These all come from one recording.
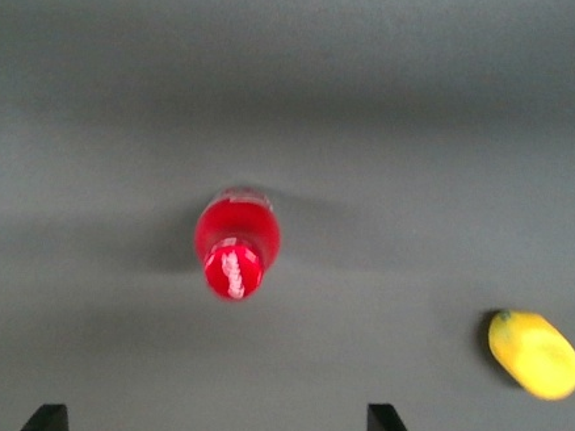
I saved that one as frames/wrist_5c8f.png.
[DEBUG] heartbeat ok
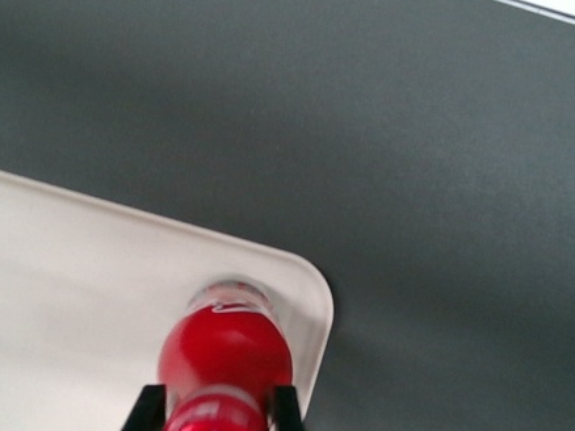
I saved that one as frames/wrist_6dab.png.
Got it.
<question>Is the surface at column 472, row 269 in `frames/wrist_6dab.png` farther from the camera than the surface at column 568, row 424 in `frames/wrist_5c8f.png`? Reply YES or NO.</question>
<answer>NO</answer>
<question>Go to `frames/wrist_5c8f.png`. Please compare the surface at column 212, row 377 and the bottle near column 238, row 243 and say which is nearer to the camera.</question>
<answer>the bottle near column 238, row 243</answer>
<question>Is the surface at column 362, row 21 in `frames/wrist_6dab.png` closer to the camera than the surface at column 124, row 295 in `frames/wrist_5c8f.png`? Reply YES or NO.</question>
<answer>YES</answer>
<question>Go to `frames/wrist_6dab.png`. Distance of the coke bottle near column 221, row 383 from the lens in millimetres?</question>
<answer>121 mm</answer>
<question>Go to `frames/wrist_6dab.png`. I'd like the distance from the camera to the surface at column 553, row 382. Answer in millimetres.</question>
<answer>317 mm</answer>
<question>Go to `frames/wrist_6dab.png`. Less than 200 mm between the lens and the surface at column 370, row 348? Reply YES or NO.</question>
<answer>NO</answer>
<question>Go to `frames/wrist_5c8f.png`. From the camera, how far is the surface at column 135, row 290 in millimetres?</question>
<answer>399 mm</answer>
